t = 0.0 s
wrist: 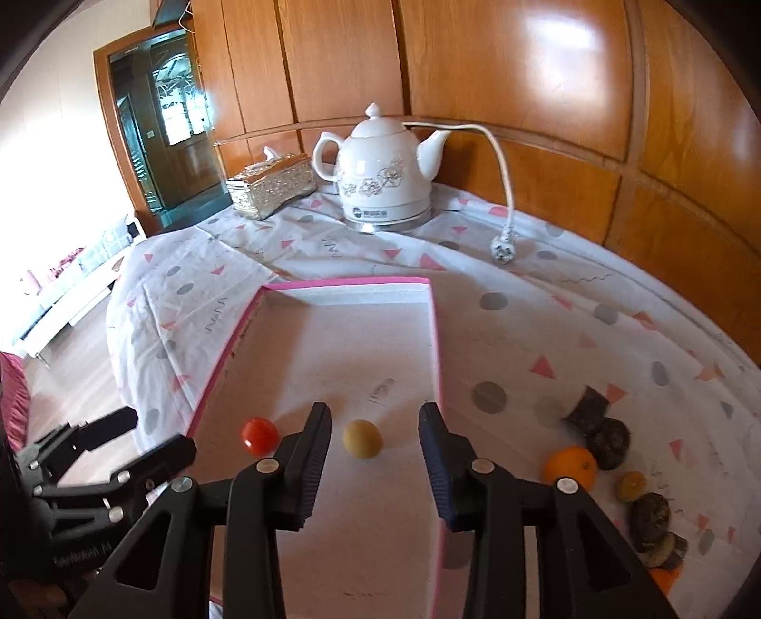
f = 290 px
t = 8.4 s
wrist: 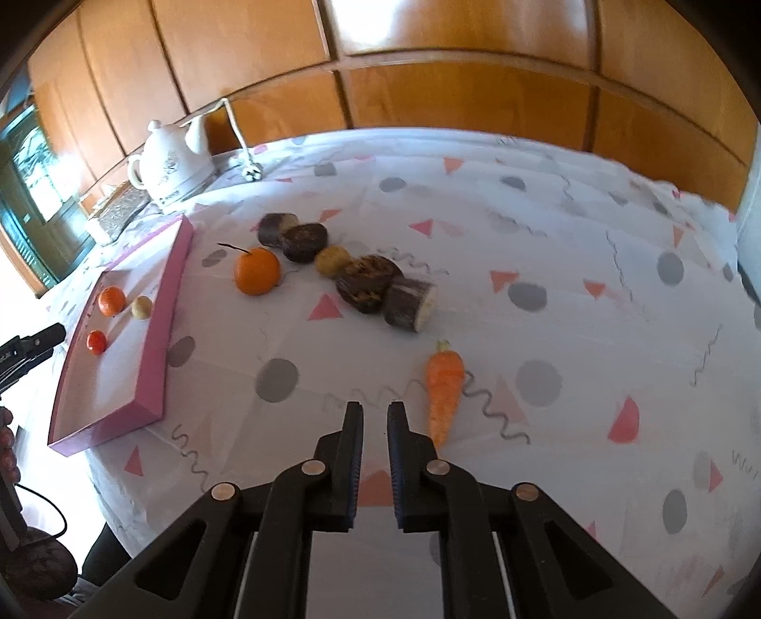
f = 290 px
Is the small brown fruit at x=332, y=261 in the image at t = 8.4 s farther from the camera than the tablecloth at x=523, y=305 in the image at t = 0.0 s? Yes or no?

No.

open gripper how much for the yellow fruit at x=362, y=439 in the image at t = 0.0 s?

About 2.6 centimetres.

